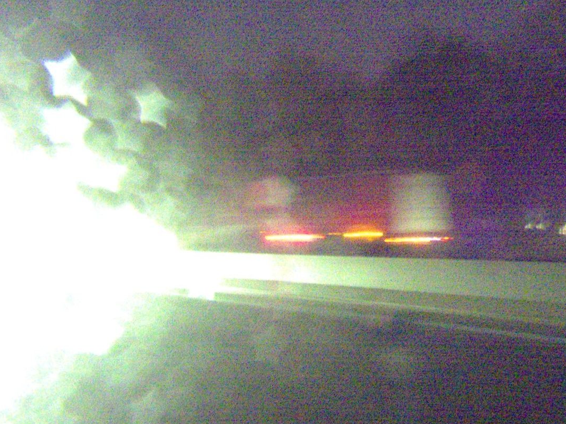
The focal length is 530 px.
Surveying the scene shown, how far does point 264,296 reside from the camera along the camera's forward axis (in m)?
11.9

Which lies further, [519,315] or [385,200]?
[385,200]

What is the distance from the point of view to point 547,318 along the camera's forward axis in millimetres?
7612

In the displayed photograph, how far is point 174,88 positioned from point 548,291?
7.79 meters

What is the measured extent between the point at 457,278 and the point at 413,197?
14.8 metres

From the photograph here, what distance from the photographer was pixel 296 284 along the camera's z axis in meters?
11.6

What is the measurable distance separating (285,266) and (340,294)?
6.05 ft

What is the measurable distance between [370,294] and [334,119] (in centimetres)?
4405

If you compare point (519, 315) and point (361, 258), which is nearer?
point (519, 315)

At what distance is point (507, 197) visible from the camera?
36.3 meters

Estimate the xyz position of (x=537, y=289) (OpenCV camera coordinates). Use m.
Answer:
(3.95, 1.18, 7.94)

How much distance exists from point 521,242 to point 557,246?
1.08 meters

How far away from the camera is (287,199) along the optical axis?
2892 centimetres

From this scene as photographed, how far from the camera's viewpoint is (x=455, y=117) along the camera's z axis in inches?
1761

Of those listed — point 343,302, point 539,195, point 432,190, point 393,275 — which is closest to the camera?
point 393,275

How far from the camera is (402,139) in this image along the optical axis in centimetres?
5871

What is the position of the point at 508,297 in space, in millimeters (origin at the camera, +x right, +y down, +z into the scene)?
(3626, 1343, 8249)

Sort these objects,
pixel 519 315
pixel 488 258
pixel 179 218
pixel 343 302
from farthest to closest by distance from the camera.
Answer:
1. pixel 179 218
2. pixel 343 302
3. pixel 488 258
4. pixel 519 315

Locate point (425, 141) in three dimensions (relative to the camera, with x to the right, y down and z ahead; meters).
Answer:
(12.96, -6.15, 46.98)

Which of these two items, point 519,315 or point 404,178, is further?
point 404,178

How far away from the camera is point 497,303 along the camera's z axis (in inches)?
329

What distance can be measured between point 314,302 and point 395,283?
1.91m

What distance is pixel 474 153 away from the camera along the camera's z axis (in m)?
52.5
